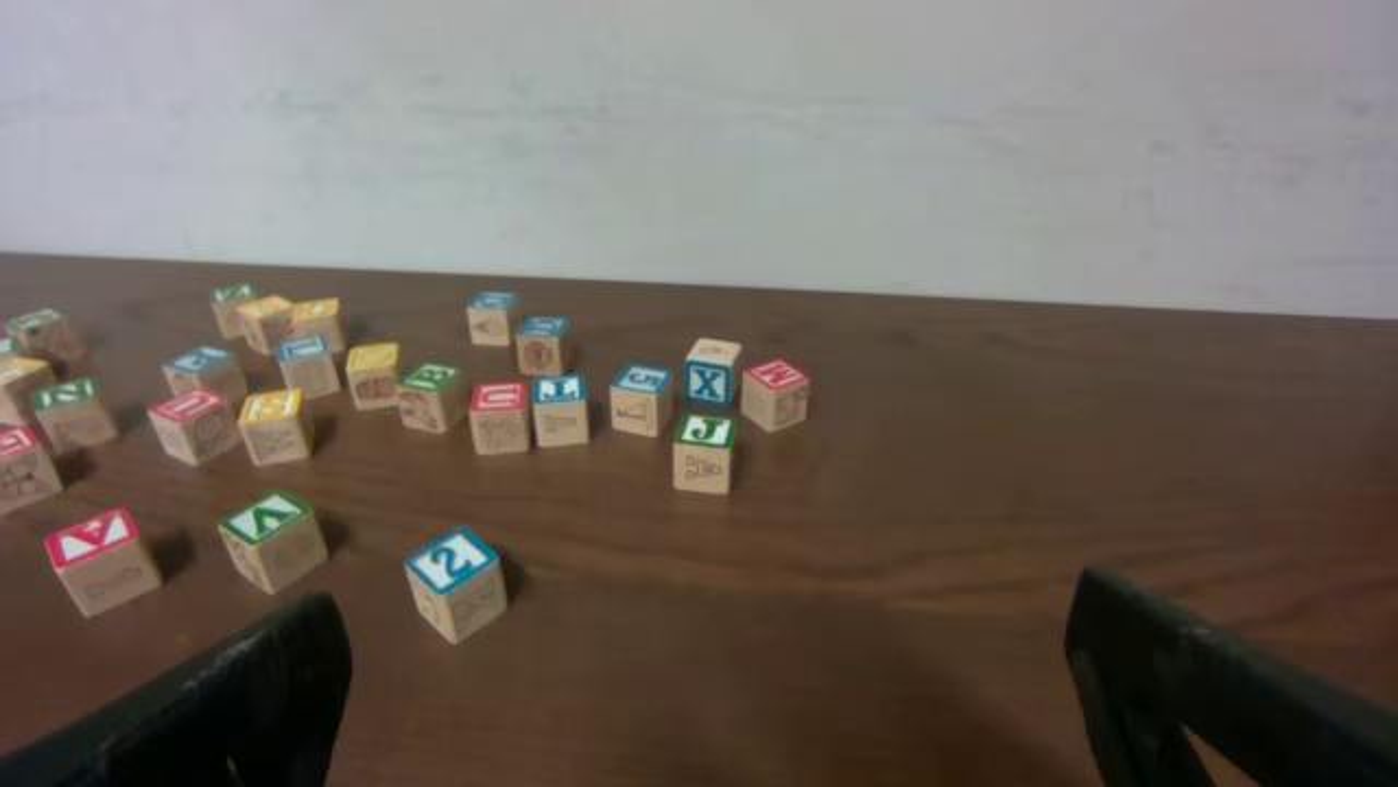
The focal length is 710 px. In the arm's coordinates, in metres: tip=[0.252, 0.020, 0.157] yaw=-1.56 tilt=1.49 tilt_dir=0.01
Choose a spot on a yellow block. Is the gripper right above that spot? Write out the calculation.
Yellow block: pixel (274, 405)
Going straight down, the gripper lands: below the image
Error right in the image ~ -0.236 m
Error up in the image ~ 0.277 m
Image right, in the arm's axes = (cos(yaw), sin(yaw)) = (cos(-1.56), sin(-1.56)) = (0.011, -1.000)
Image up, in the arm's axes = (-sin(yaw), cos(yaw)) = (1.000, 0.011)
Move = error right * image right + error up * image up = -0.236 * (0.011, -1.000) + 0.277 * (1.000, 0.011) = (0.274, 0.239) m
New position = tip + move = (0.252, 0.020) + (0.274, 0.239) = (0.526, 0.259) m
Distance to move = sqrt(0.274**2 + 0.239**2) = 0.364 m
Lined up (within 0.02 m)? 0.364 >= 0.02, so no
